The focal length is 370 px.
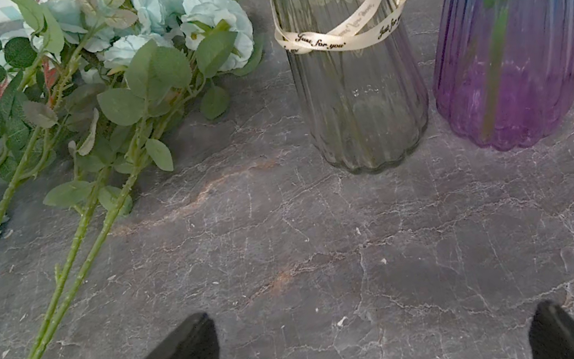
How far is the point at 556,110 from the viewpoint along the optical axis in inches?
9.01

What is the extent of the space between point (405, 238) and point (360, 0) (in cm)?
16.6

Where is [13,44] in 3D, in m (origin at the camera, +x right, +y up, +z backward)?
(-0.299, 0.145, -0.477)

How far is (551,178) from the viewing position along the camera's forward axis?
24.7 cm

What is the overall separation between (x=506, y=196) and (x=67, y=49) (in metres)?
0.433

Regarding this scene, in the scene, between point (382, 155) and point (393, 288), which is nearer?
point (393, 288)

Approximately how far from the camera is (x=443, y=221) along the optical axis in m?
0.267

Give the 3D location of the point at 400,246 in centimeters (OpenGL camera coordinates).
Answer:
(8.6, -4.7, -27.3)

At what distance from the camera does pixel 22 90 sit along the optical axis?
40.0cm

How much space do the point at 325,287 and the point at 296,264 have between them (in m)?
0.030

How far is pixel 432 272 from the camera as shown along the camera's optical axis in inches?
10.09

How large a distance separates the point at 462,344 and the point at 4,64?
538 mm

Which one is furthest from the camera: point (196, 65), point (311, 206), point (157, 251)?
point (196, 65)

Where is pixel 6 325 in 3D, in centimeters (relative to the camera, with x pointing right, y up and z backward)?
(-22.4, -10.9, -38.1)

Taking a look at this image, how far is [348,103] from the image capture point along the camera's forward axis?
24.5 centimetres

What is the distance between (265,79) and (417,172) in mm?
198

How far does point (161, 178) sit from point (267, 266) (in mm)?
148

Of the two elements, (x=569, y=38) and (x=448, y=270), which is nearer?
(x=569, y=38)

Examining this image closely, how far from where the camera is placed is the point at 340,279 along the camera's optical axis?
28.1 centimetres

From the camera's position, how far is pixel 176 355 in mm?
91

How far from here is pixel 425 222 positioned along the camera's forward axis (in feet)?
0.894

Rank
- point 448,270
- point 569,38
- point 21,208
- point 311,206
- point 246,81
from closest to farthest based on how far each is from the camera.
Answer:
point 569,38
point 448,270
point 311,206
point 246,81
point 21,208

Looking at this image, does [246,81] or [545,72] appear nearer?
[545,72]
